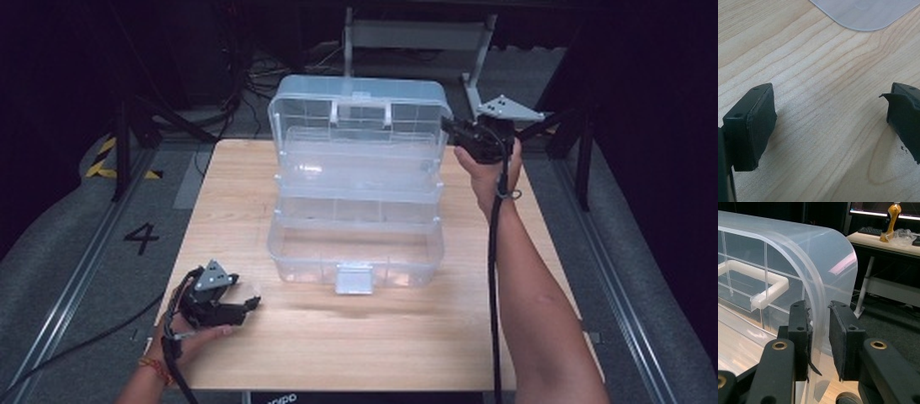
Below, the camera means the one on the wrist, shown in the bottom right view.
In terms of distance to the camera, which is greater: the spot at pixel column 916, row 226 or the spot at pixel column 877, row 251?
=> the spot at pixel column 916, row 226
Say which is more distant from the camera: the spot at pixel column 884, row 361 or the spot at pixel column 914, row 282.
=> the spot at pixel column 914, row 282
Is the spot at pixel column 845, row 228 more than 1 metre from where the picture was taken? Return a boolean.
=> true
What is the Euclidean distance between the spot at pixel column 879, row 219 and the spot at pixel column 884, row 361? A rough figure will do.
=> approx. 1.5 metres
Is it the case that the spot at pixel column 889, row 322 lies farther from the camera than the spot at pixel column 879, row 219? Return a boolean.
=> true
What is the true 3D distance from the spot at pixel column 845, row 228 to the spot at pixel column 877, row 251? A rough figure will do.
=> approx. 0.8 metres
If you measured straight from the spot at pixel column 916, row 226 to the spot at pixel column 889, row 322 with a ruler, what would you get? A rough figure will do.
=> approx. 0.8 metres
